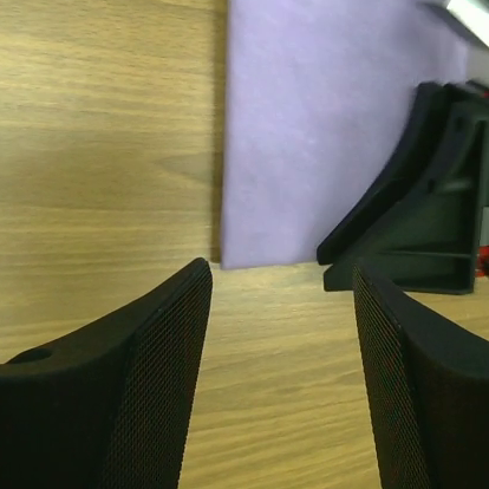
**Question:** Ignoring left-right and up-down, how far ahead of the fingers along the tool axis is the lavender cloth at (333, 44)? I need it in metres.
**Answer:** 0.161 meters.

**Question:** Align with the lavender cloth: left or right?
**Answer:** Right.

